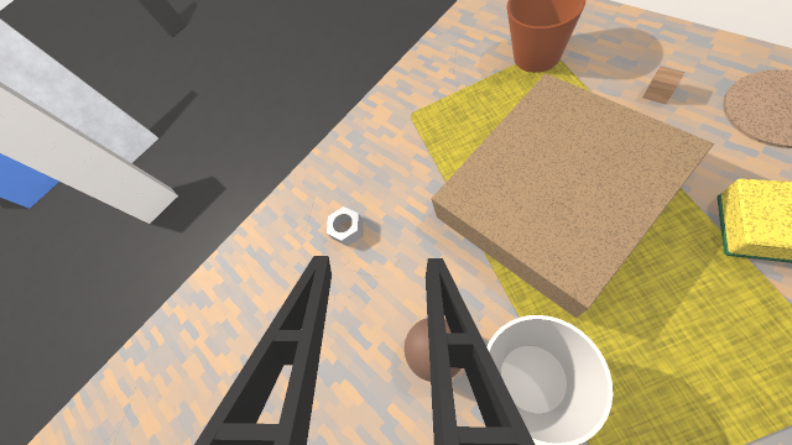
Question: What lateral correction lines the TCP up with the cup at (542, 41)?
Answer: 6.9 inches to the right.

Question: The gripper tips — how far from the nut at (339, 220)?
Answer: 12.9 inches.

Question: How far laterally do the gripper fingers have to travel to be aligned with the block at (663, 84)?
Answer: 11.8 inches to the right.

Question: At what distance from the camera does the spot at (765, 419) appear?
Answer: 11.0 inches.

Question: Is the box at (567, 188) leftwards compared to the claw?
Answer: No.

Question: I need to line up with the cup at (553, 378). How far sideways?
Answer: 5.8 inches to the right.

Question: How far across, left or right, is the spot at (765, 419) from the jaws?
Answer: 11.7 inches to the right.

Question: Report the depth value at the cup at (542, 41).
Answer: 16.3 inches.

